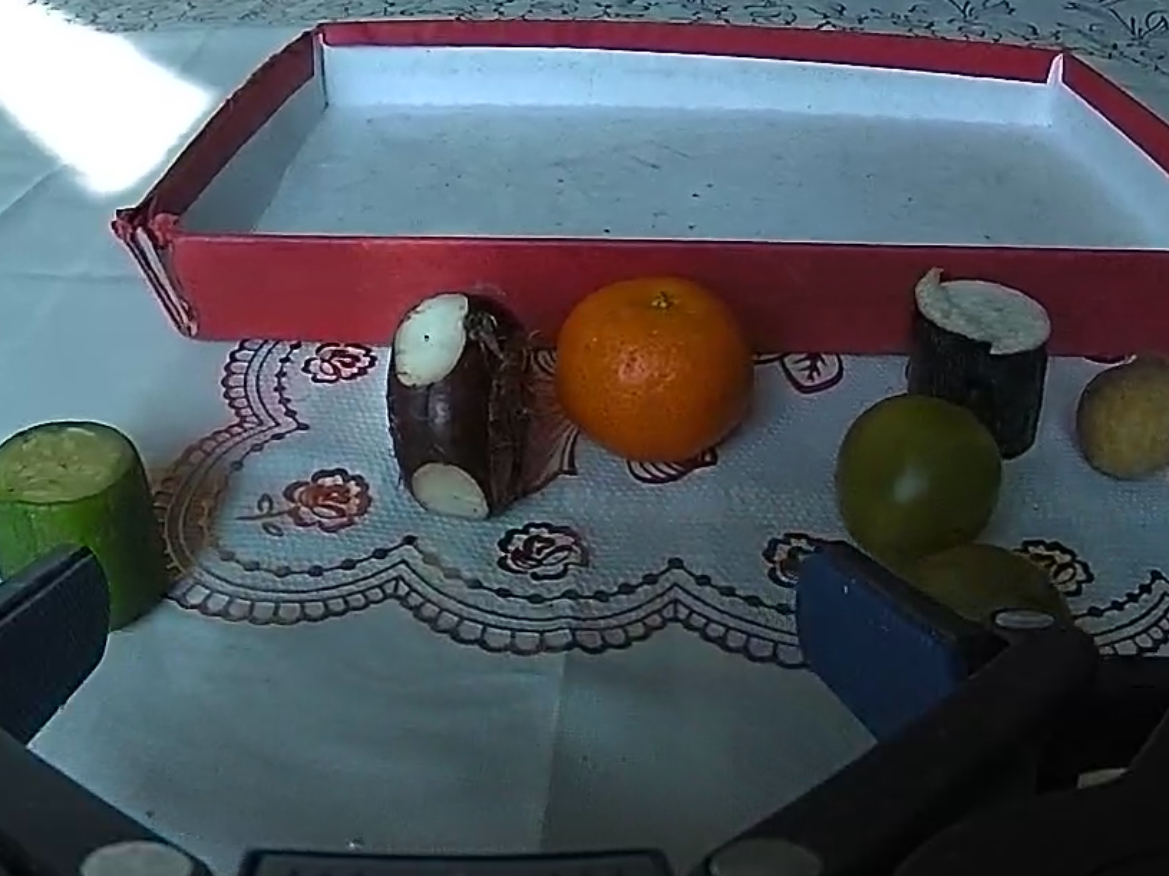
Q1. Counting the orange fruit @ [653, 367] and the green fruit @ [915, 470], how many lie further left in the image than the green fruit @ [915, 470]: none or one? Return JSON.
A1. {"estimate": "one"}

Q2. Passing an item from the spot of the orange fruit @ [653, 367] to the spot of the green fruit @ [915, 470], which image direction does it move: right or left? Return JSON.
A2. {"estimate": "right"}

